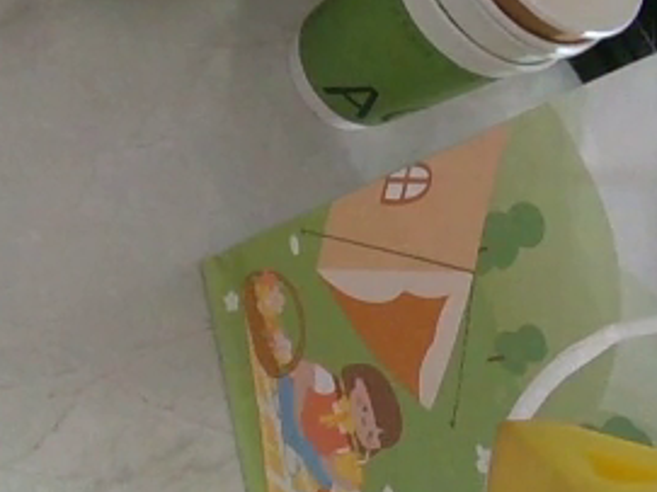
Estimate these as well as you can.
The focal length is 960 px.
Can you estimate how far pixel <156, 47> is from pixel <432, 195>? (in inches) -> 7 inches
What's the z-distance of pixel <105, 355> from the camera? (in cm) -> 37 centimeters
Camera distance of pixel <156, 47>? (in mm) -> 412 millimeters
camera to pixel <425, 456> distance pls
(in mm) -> 304 millimeters
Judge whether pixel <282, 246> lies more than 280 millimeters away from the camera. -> yes
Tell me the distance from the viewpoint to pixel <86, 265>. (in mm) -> 370 millimeters
